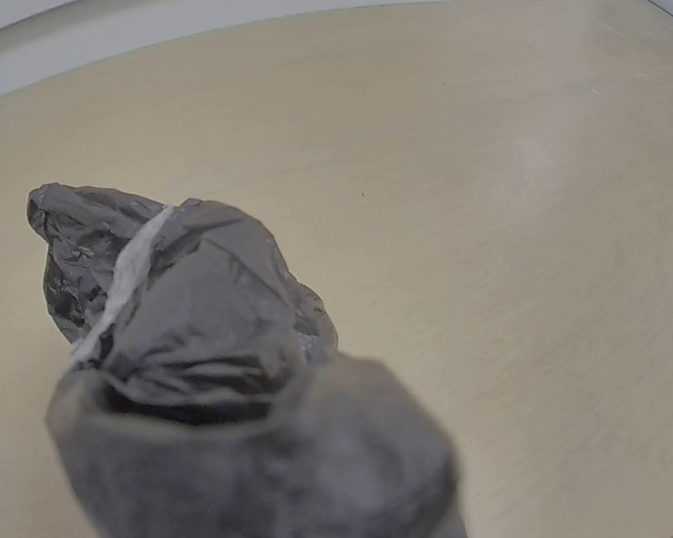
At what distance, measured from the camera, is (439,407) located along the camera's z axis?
6.39 inches

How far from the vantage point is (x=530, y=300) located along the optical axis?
20.0 centimetres

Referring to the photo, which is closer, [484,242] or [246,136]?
[484,242]

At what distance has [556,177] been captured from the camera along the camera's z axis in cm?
26.3

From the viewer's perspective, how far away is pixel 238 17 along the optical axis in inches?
14.15

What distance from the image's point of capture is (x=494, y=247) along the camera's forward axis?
21.7 centimetres

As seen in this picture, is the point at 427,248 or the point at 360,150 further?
the point at 360,150

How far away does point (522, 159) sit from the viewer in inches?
10.58

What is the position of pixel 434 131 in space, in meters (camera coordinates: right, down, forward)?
(0.082, -0.107, 0.274)

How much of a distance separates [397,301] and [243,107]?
0.202 m

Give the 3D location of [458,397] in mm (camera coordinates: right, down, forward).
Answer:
(59, 60, 166)

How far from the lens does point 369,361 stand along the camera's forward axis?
0.167 m

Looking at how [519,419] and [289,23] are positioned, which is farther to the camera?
[289,23]

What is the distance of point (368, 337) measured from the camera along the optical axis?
0.578 feet

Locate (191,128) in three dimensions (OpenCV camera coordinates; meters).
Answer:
(-0.112, -0.113, 0.247)

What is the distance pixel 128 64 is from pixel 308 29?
22.0cm

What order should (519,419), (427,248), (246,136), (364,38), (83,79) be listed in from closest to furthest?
(519,419) < (427,248) < (246,136) < (83,79) < (364,38)

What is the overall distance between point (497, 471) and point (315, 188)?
7.26 inches

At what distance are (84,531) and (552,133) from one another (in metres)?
0.428

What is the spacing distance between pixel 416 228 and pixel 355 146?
81 mm

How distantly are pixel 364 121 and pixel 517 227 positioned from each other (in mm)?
138

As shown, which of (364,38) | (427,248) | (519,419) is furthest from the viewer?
(364,38)

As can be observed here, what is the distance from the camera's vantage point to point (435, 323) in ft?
0.607
